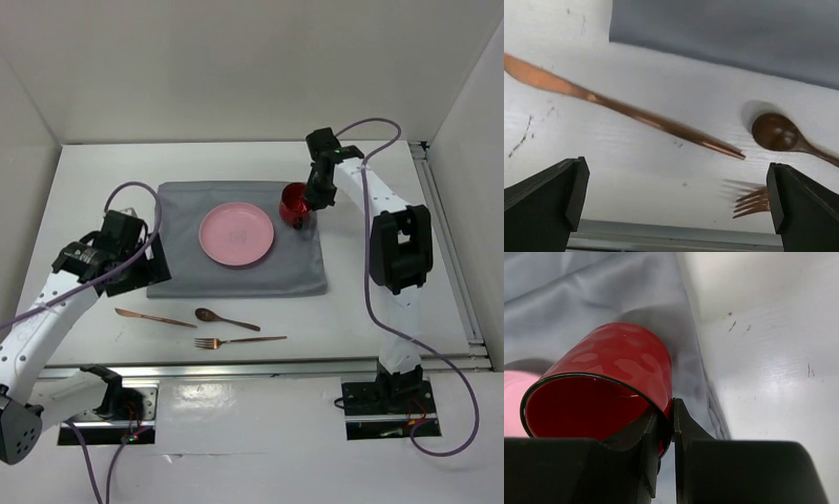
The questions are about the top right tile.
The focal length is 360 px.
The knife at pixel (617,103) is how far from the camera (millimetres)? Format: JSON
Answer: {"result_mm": 280}
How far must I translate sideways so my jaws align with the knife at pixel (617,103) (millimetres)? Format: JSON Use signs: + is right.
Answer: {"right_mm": -51}
